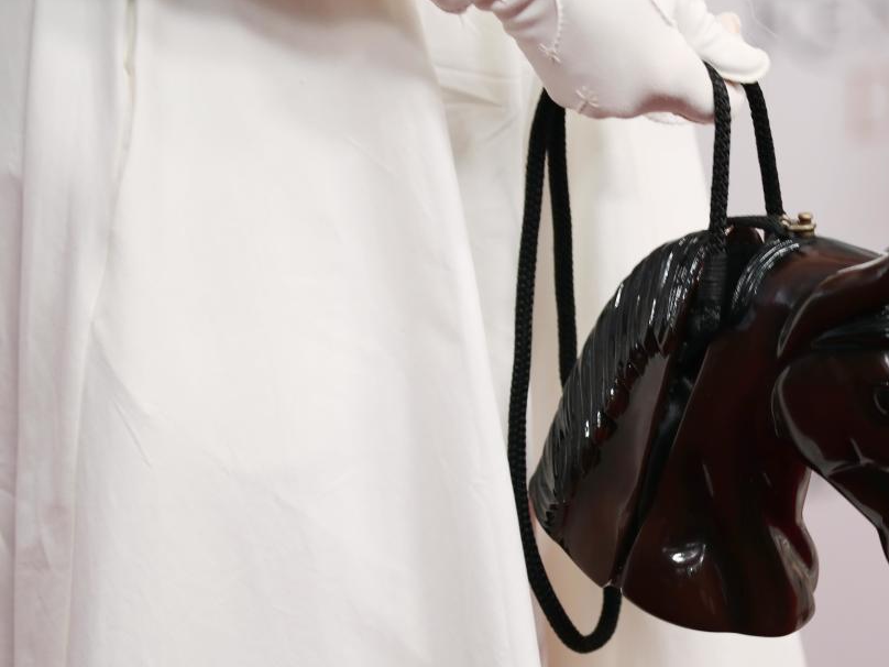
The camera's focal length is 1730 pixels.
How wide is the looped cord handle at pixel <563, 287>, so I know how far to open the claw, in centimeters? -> 9.7
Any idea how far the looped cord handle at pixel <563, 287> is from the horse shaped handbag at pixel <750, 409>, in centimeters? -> 14.0
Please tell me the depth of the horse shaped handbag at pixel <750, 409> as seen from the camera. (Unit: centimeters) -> 76.2
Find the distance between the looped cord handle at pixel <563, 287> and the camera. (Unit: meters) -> 0.863
